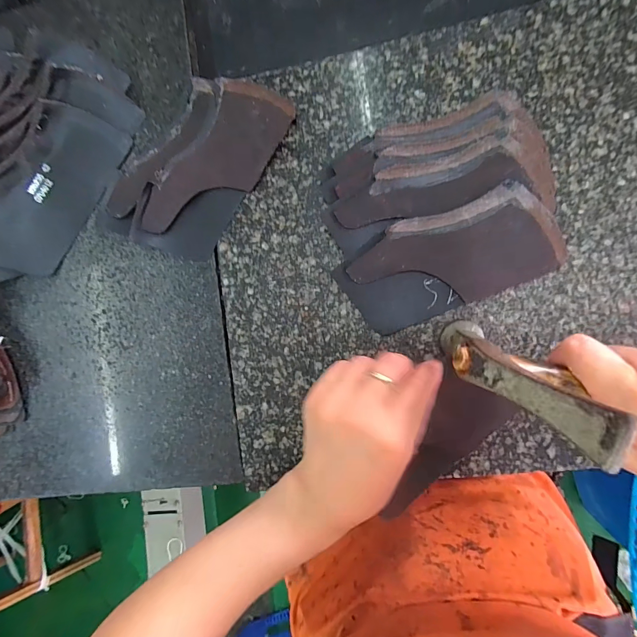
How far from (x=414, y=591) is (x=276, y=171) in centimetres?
37.4

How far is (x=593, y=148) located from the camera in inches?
10.06

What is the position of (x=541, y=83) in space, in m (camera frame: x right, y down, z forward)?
(0.168, -0.177, 0.263)

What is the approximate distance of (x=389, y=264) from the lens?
0.272 m

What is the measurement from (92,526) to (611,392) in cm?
162.5

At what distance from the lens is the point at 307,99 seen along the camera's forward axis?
29.2 centimetres

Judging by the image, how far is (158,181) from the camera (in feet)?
0.959

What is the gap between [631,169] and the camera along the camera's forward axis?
0.251 m

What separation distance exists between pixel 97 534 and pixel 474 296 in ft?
5.206

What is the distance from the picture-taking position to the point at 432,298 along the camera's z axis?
271mm

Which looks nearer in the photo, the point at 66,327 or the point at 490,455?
the point at 490,455

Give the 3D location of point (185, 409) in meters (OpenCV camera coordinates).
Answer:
(-0.118, 0.080, 0.308)

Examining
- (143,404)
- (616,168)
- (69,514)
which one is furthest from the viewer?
(69,514)

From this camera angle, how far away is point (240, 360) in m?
0.296

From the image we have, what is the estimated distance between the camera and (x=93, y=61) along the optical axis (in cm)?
30.4

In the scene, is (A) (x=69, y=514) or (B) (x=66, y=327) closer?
(B) (x=66, y=327)

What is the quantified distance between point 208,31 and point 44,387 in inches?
14.57

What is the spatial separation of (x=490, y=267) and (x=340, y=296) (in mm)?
116

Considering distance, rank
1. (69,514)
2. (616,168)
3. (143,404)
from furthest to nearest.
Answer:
(69,514) > (143,404) > (616,168)

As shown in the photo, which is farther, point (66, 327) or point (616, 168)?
point (66, 327)

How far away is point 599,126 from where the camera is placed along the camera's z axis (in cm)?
25.5

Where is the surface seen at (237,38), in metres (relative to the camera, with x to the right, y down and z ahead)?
(-0.074, -0.259, 0.322)

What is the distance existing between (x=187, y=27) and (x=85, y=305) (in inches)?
10.73
